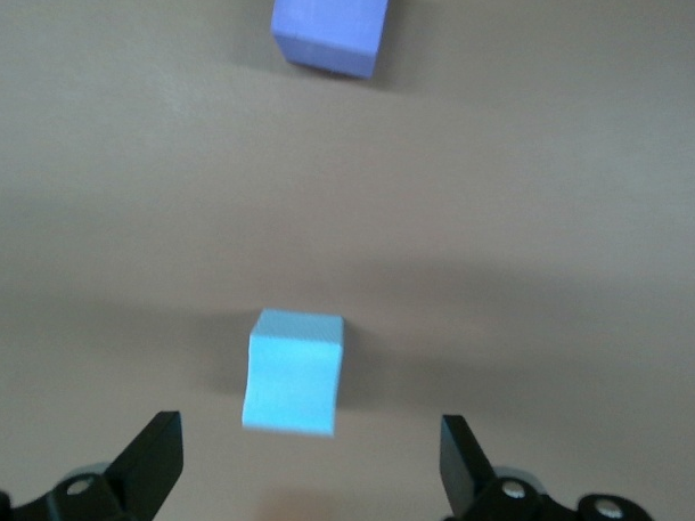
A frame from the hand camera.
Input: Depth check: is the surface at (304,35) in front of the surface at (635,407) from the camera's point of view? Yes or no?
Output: Yes.
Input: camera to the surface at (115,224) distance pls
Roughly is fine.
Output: Roughly 13 in.
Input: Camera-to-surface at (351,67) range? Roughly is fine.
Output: Roughly 11 in.
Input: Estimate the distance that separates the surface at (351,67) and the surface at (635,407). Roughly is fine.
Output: Roughly 13 in.
